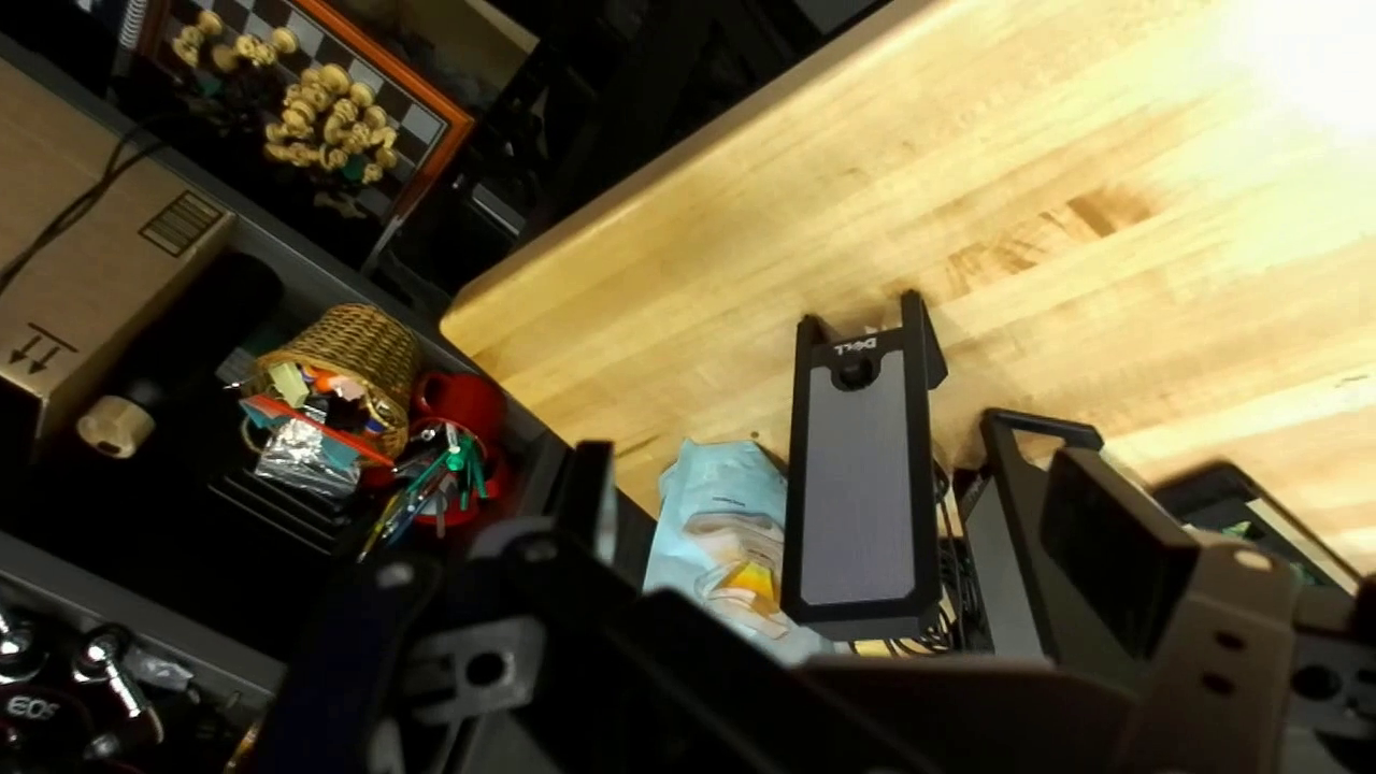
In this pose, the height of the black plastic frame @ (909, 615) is 17.2cm.
